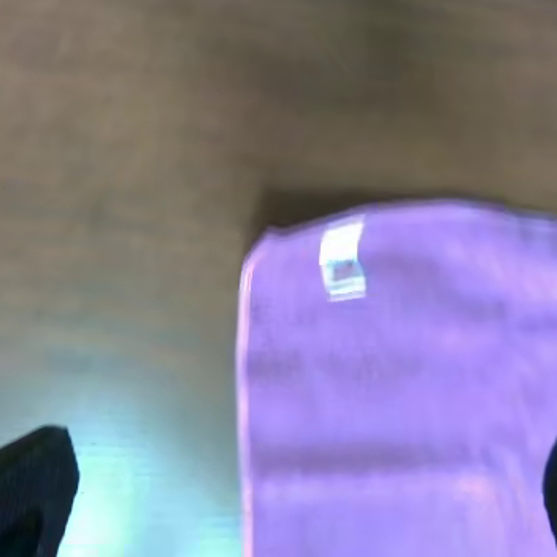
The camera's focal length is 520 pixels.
I need to center on the lilac cloth seen at [535, 326]. Shift left or right? Reply in plain English.
=> Right, judging by the image.
Quick check: fingertips to the lilac cloth seen at [535, 326], along the approach axis, how far? No need to be exact. Reply in plain English.
=> Looks like 17 cm.
